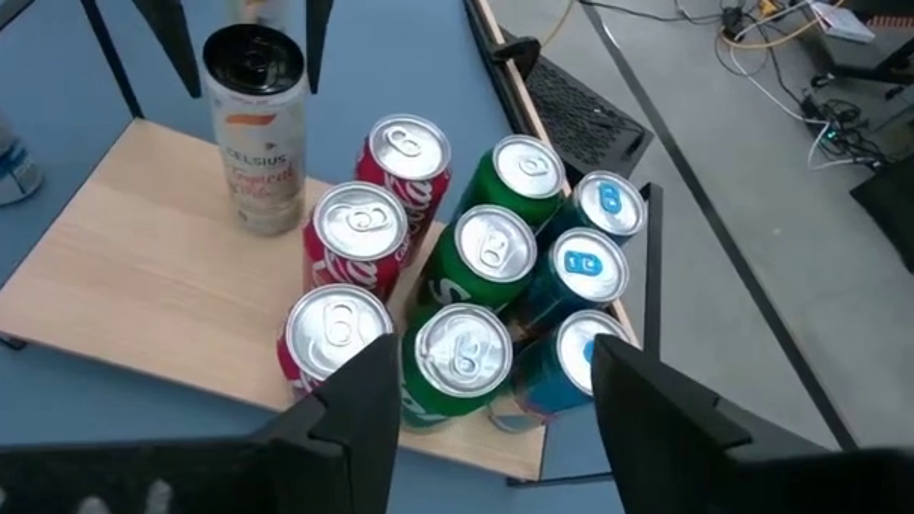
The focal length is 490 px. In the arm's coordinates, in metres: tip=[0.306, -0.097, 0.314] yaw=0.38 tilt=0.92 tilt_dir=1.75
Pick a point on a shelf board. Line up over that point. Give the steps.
Shelf board: pixel (165, 257)
Going straight down, the gripper lands at: (364, 502)
Offset right in the image ≈ -0.171 m
Offset up in the image ≈ 0.158 m
Image right, in the arm's axes = (cos(yaw), sin(yaw)) = (cos(0.38), sin(0.38)) = (0.929, 0.371)
Image up, in the arm's axes = (-sin(yaw), cos(yaw)) = (-0.371, 0.929)
Move = offset right · image right + offset up · image up = -0.171 · (0.929, 0.371) + 0.158 · (-0.371, 0.929) = (-0.217, 0.083) m
Goal = tip + move = (0.306, -0.097) + (-0.217, 0.083) = (0.089, -0.014) m
Distance to move = √((-0.217)² + 0.083²) = 0.232 m
Lined up before moving (within 0.02 m)? 0.232 ≥ 0.02, so no
